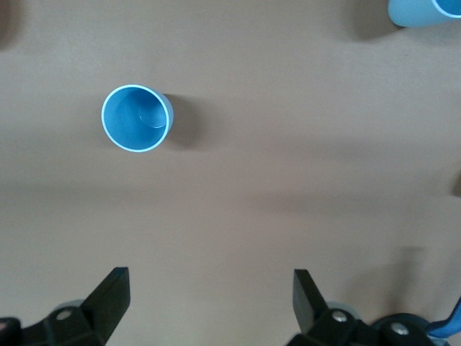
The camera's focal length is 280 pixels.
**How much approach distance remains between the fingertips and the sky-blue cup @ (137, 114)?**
10.7in

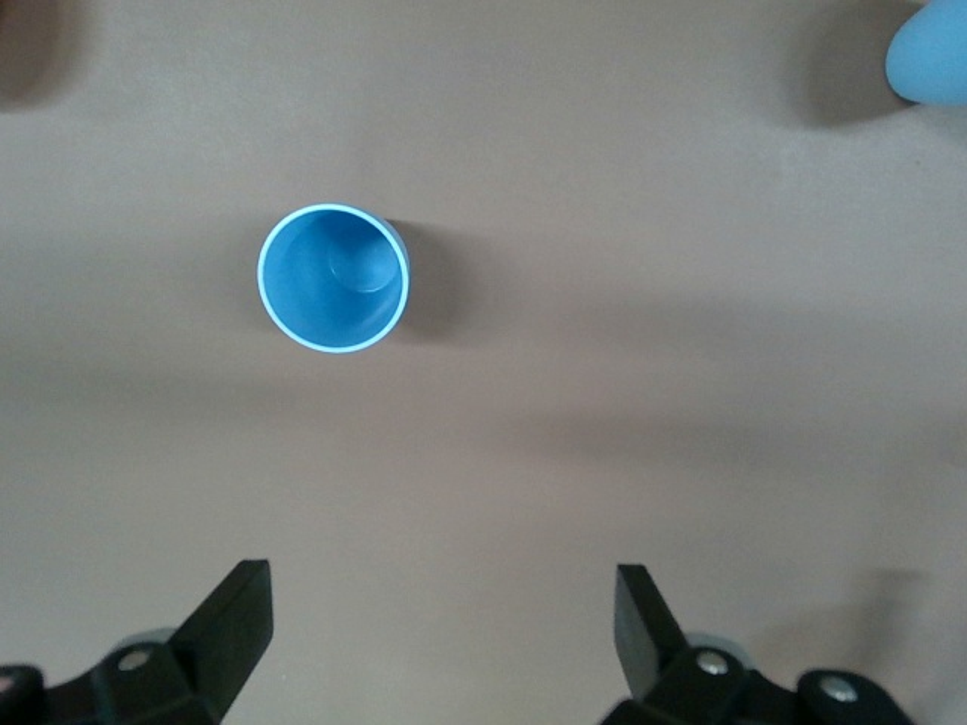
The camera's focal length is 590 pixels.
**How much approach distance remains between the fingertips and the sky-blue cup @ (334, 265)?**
10.1in

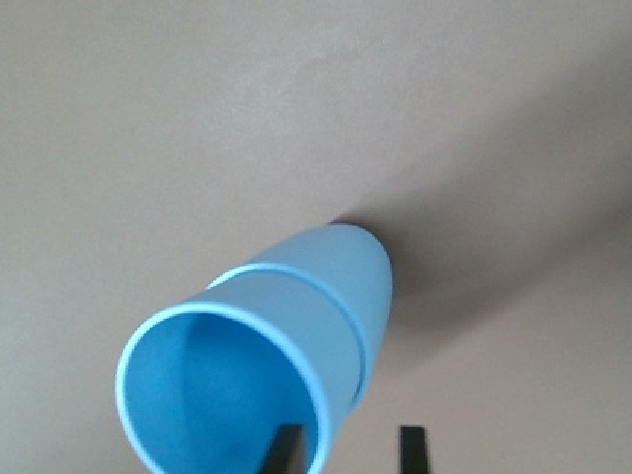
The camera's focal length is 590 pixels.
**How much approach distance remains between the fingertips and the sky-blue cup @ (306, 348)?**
1.0in

